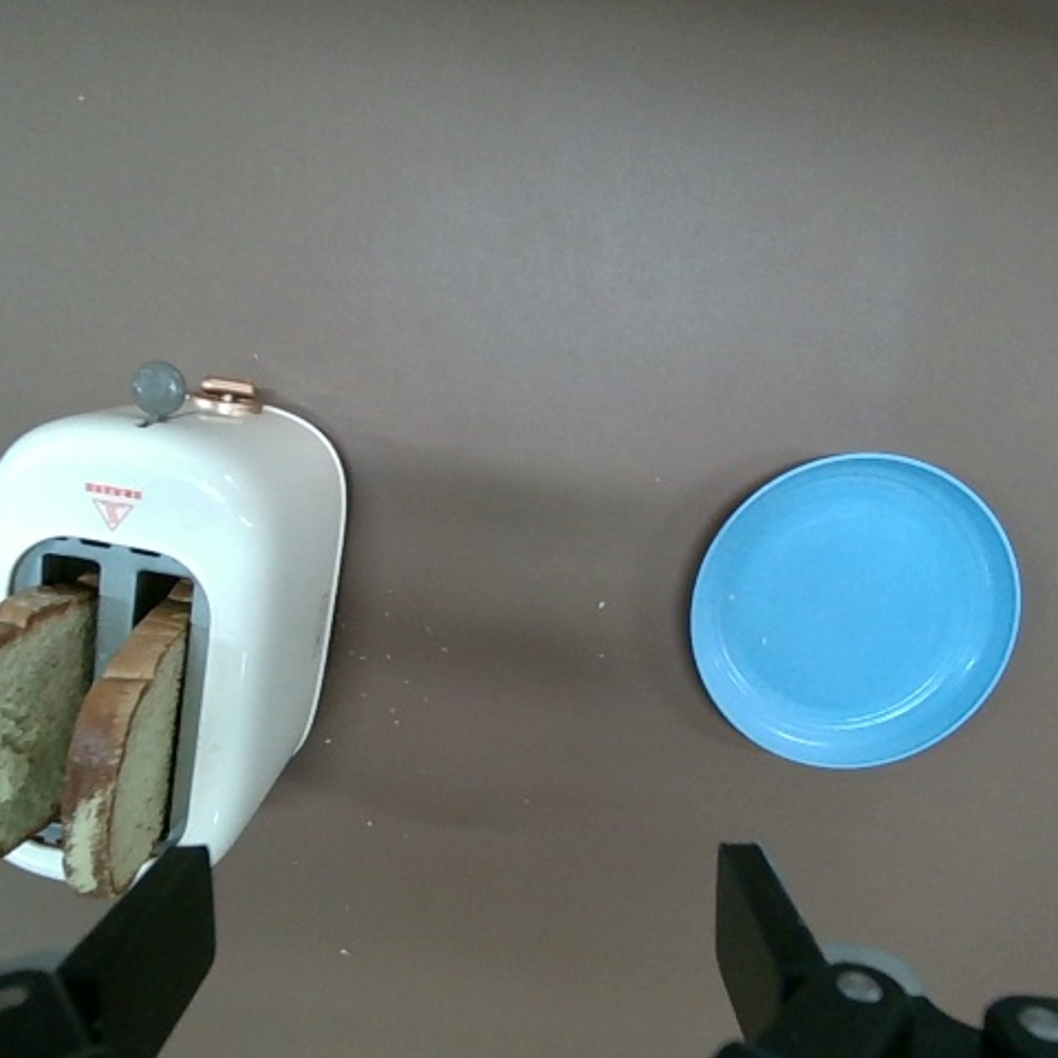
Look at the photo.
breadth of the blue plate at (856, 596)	197 millimetres
